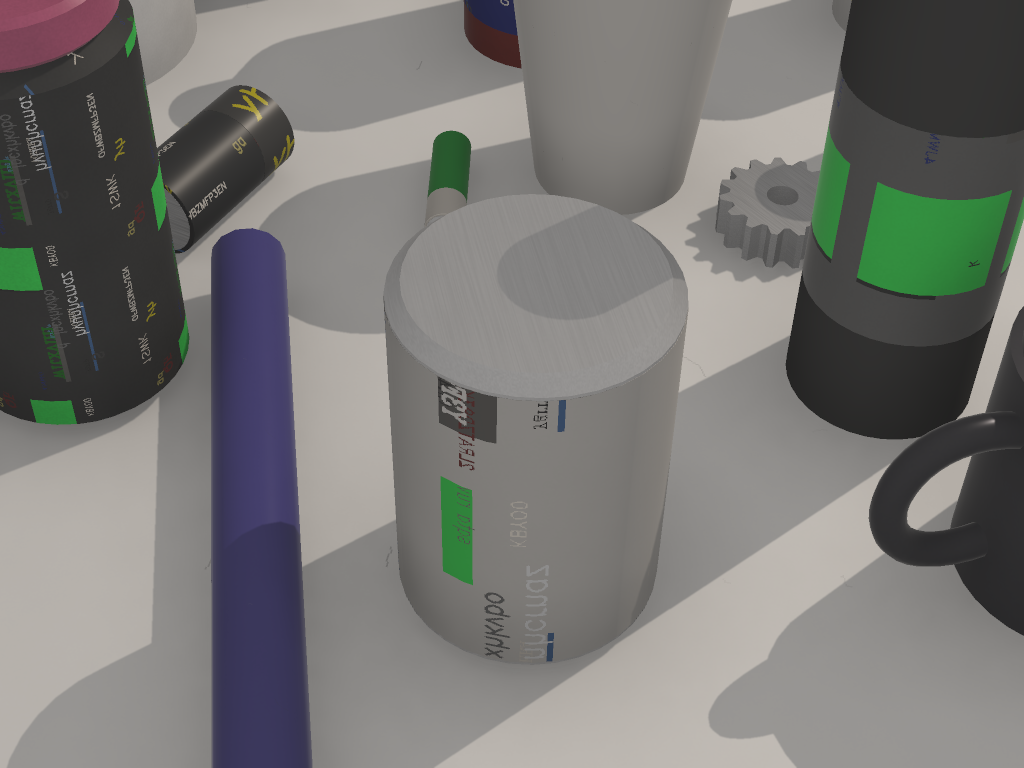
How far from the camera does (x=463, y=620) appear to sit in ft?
1.40

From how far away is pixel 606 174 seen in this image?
565 mm

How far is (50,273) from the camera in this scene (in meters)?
0.45

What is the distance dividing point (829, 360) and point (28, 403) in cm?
24.5

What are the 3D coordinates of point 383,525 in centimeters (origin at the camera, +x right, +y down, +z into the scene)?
(-3.8, 4.2, 47.4)

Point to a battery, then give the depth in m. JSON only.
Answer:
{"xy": [221, 160], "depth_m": 0.555}

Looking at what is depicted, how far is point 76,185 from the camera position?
0.44 meters

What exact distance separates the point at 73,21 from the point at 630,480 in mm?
184

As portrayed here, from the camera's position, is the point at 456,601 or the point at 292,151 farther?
the point at 292,151

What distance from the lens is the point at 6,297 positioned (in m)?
0.46

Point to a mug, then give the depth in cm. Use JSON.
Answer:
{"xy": [981, 501], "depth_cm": 44.2}

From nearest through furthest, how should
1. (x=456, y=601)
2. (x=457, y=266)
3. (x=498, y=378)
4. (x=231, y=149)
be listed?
(x=498, y=378)
(x=457, y=266)
(x=456, y=601)
(x=231, y=149)

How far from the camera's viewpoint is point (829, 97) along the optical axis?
636 millimetres

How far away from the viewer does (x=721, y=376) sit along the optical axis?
0.52 meters

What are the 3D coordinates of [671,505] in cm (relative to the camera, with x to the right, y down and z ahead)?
(4.8, 3.6, 48.1)

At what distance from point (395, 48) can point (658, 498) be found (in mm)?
305

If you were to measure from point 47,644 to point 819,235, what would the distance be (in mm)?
250

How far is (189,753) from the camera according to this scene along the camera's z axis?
0.42m

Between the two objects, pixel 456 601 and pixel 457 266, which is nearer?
pixel 457 266
